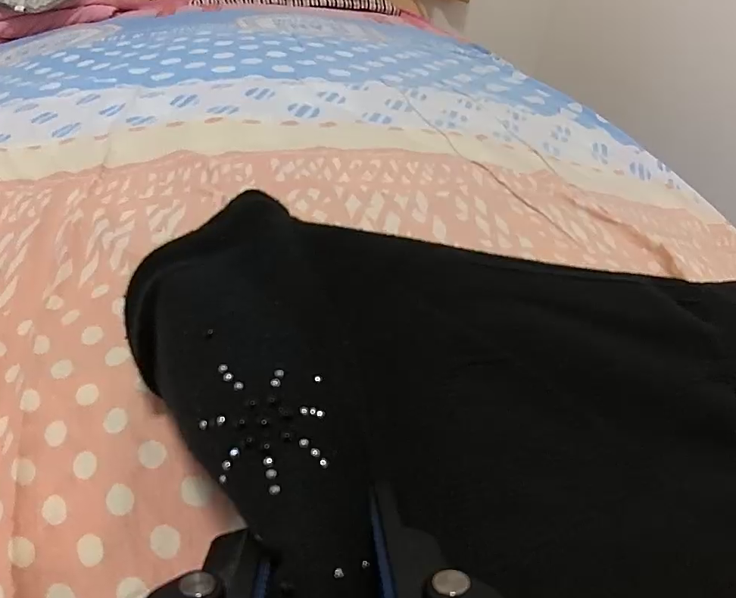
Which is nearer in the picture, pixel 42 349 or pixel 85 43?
pixel 42 349

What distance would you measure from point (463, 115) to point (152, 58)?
425 mm

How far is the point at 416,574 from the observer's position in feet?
0.240

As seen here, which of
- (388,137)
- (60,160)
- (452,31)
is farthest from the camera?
(452,31)

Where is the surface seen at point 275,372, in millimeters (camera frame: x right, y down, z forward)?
(-22, 17, 107)

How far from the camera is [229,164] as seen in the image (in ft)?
0.973

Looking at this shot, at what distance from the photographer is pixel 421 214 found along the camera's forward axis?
10.48 inches

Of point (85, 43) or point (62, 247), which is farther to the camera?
point (85, 43)

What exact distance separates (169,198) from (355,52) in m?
0.552

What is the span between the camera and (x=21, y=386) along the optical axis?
0.469 feet

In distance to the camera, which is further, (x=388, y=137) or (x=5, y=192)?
(x=388, y=137)

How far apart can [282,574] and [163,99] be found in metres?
0.451

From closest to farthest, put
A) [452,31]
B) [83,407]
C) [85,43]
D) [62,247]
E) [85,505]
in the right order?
[85,505], [83,407], [62,247], [85,43], [452,31]

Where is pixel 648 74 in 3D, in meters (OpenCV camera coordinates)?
(0.969, -0.815, 1.263)

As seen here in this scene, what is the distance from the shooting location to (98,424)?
134 millimetres

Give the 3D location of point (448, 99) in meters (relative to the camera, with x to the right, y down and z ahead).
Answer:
(0.102, -0.249, 0.537)

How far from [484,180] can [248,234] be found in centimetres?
24.9

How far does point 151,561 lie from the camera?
4.12 inches

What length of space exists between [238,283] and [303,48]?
25.52 inches

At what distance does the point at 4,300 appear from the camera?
0.181 meters

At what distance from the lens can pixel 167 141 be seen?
32.3 cm

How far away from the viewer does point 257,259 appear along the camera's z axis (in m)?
0.135

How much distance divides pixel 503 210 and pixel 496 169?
0.092m
